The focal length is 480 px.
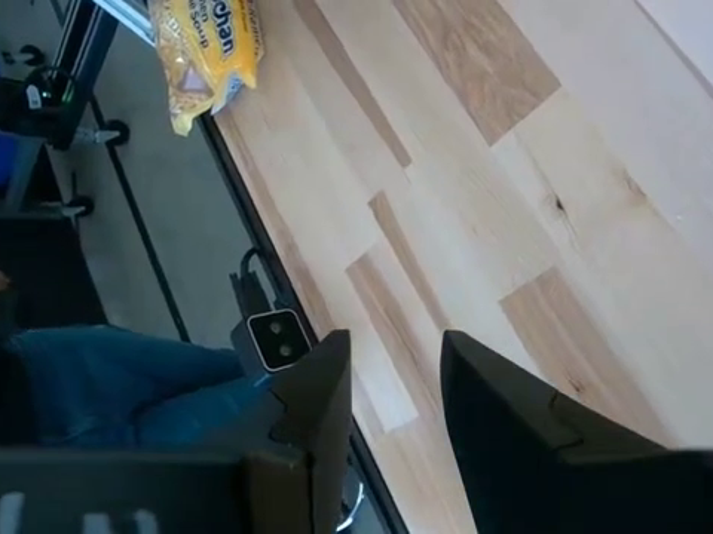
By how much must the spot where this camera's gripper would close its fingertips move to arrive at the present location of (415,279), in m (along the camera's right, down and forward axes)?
(0.028, -0.011, 0.200)

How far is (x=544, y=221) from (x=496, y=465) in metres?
0.203

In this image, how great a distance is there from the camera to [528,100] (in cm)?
25.2

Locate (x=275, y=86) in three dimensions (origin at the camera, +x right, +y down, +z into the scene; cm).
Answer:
(-6.3, -14.2, 37.6)

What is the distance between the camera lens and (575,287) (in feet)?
0.806

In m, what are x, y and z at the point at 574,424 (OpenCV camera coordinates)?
(0.029, 0.021, 0.063)

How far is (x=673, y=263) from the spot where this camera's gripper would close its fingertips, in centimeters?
17.2

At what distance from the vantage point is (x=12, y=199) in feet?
6.954

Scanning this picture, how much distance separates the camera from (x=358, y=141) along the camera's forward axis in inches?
12.92

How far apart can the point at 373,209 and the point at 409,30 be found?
113 millimetres

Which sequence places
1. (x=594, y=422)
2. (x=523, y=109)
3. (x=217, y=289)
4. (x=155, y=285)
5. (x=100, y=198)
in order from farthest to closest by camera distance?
(x=100, y=198)
(x=155, y=285)
(x=217, y=289)
(x=523, y=109)
(x=594, y=422)

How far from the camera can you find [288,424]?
63mm

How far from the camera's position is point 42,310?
2.130 metres

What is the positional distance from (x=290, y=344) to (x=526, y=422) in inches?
11.43

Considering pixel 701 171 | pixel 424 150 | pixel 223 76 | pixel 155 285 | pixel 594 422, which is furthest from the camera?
pixel 155 285

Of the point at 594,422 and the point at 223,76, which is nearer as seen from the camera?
the point at 594,422

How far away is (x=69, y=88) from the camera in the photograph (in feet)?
1.927

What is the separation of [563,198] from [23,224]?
2627 millimetres

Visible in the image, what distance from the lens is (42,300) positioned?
7.067 ft

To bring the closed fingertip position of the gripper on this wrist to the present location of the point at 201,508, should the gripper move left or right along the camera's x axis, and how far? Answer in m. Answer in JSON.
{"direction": "left", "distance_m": 0.022}

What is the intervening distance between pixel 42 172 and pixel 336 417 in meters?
2.854

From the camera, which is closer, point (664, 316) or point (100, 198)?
point (664, 316)

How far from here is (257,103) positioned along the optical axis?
391 millimetres

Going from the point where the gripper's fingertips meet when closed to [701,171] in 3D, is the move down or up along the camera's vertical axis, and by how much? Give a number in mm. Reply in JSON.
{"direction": "up", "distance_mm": 61}

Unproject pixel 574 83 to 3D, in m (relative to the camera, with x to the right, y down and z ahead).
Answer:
(0.108, -0.091, 0.236)

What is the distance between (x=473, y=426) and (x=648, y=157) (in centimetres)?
19.4

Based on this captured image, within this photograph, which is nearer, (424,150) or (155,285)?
(424,150)
